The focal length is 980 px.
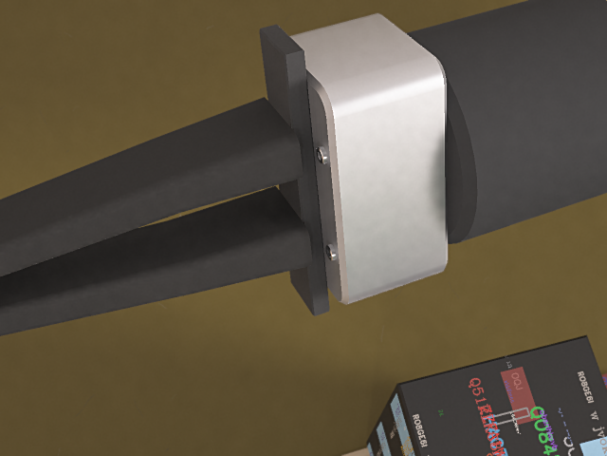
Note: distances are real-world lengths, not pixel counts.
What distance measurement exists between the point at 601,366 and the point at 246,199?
0.766ft

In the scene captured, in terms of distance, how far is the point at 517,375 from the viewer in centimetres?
31.9

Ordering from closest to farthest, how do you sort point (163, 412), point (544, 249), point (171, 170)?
point (171, 170), point (163, 412), point (544, 249)

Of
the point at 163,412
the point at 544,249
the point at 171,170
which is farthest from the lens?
the point at 544,249

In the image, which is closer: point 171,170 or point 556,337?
point 171,170

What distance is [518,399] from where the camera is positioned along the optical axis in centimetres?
31.7

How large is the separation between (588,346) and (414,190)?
0.089m

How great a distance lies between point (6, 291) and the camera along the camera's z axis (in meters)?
0.270

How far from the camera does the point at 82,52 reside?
0.512m

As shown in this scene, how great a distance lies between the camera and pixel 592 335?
46.3cm

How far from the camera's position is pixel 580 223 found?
483 millimetres

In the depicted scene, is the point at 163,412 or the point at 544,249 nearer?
the point at 163,412

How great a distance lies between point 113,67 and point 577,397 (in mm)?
302

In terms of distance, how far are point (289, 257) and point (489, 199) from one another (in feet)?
0.199

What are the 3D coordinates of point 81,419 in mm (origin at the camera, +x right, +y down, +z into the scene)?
(-101, 87, 446)

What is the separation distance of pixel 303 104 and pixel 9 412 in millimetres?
252

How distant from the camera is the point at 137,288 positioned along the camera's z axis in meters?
0.276

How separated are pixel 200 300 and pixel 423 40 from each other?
0.218m

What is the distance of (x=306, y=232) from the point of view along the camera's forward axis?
28.8 cm

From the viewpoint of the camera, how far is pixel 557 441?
12.29 inches

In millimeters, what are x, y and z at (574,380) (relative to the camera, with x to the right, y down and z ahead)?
(88, 50, 319)

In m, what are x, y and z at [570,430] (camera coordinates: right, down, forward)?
(0.086, 0.065, 0.313)
